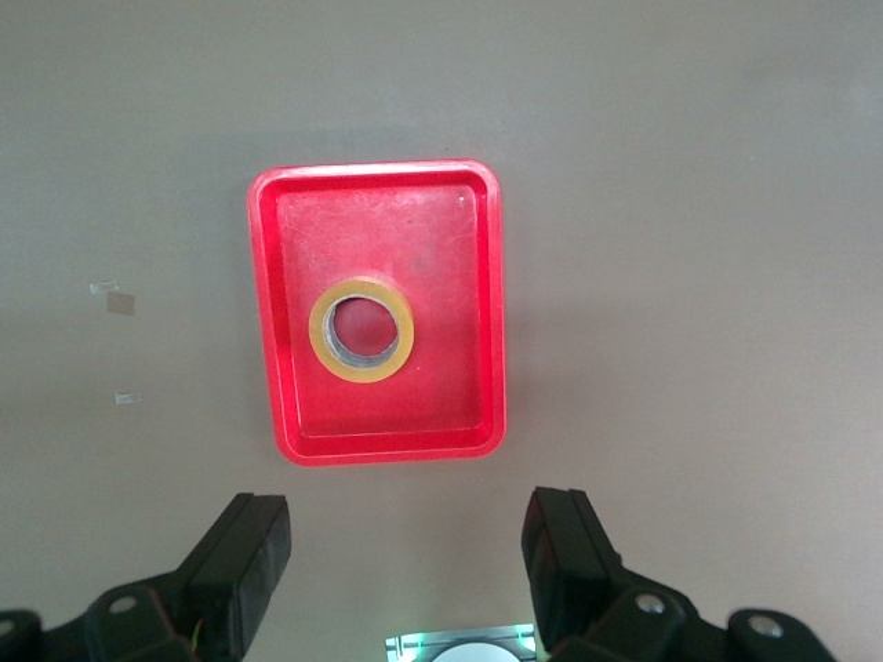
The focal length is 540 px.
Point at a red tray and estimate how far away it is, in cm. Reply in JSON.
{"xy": [442, 276], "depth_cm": 60.4}
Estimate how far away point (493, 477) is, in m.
0.657
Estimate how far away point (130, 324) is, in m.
0.604
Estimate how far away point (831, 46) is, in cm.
56.4
